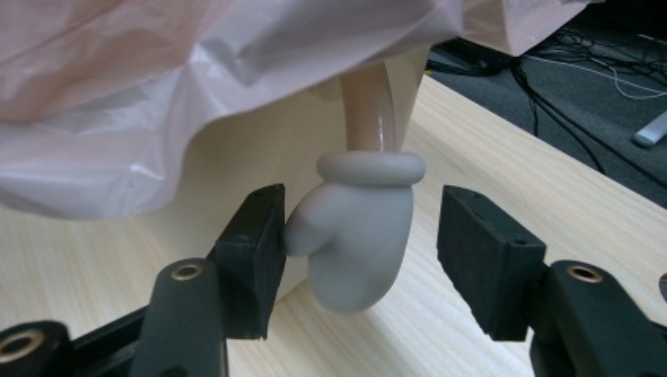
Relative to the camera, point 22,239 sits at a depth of 31 cm.
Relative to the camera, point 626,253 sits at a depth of 30 cm.
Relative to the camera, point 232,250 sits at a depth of 7 cm.
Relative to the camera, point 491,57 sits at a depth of 157 cm.
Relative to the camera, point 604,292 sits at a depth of 6 cm.
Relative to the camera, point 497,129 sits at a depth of 41 cm.
